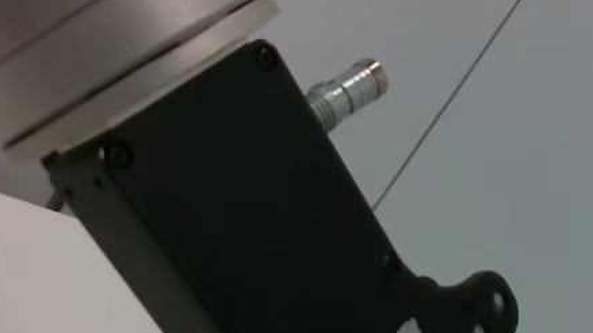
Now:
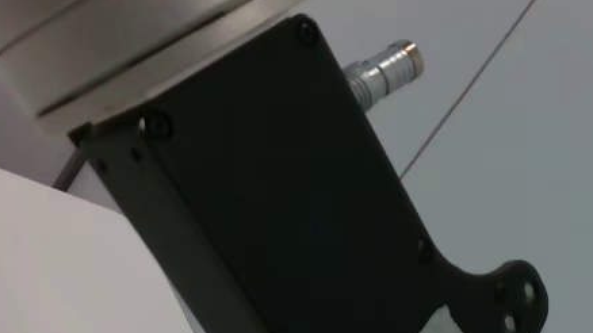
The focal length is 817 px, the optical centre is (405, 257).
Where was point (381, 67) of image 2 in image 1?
[344, 86]
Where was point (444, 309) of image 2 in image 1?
[412, 321]
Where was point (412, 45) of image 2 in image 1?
[375, 63]
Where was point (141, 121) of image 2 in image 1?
[100, 151]
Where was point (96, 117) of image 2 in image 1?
[60, 147]
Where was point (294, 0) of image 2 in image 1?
[251, 27]
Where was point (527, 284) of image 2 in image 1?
[496, 295]
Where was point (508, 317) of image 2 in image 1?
[477, 327]
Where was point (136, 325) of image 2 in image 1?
out of view
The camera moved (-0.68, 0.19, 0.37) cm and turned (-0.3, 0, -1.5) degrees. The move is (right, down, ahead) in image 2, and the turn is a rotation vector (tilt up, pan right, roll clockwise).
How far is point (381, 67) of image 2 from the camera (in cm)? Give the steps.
Same point in image 1: (344, 86)
Lens distortion: small
Corrected for the turn = (344, 86) rotated by (0.3, 0, 1.5) degrees = (348, 80)
Disparity in x = 348 − 381 = -33 px
Pixels from centre = 348 − 405 = -57 px
Depth = (focal length × move right − pixels from centre × move ahead) ÷ disparity = (817 × (-0.68) − (-57) × 0.37) ÷ (-33) = (-555.56 − (-21.09)) ÷ (-33) = -534.47 ÷ (-33) = 16.2 cm
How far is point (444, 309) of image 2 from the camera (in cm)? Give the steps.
Same point in image 1: (412, 321)
Lens distortion: small
Corrected for the turn = (412, 321) rotated by (0.3, 0, 1.5) degrees = (410, 317)
Disparity in x = 410 − 444 = -34 px
Pixels from centre = 410 − 405 = 5 px
Depth = (focal length × move right − pixels from centre × move ahead) ÷ disparity = (817 × (-0.68) − 5 × 0.37) ÷ (-34) = (-555.56 − 1.85) ÷ (-34) = -557.41 ÷ (-34) = 16.4 cm
